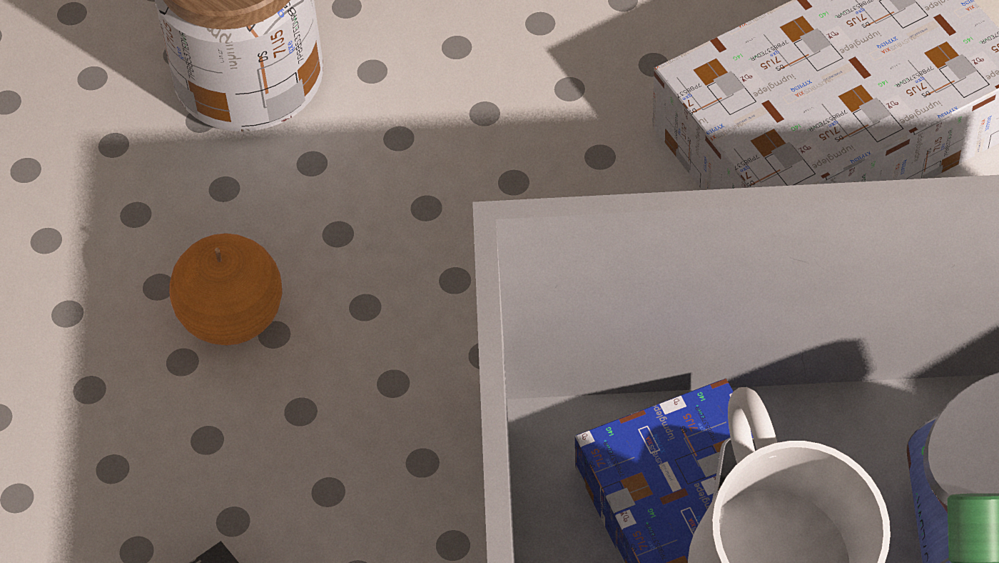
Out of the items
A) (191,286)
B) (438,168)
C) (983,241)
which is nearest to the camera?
(983,241)

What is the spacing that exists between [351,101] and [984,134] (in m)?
0.361

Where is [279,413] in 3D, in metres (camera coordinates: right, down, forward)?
(-0.118, 0.070, 1.382)

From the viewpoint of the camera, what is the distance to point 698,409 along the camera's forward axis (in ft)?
4.365

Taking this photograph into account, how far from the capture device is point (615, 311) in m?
1.311

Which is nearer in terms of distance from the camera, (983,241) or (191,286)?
(983,241)

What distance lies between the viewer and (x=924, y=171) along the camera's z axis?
144.1cm

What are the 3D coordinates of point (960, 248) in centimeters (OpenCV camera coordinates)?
(22.7, -1.6, 127.6)

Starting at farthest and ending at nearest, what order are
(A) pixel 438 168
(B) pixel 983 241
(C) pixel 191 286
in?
(A) pixel 438 168, (C) pixel 191 286, (B) pixel 983 241

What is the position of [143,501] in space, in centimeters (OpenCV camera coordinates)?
(-18.6, 11.5, 135.5)

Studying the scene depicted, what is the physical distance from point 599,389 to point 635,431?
2.17 inches

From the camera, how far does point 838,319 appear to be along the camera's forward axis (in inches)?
52.18

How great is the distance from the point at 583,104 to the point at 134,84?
262 mm

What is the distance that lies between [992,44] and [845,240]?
22.5 centimetres

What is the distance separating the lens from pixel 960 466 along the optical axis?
1221 millimetres

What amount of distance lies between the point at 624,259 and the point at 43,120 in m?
0.403

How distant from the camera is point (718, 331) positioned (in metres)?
1.331

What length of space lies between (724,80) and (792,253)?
0.594ft

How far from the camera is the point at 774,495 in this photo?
122.6cm

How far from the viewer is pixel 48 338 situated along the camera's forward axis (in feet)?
4.636

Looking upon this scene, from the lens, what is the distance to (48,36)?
5.023ft

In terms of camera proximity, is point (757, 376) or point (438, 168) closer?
point (757, 376)

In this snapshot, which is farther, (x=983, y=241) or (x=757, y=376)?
(x=757, y=376)
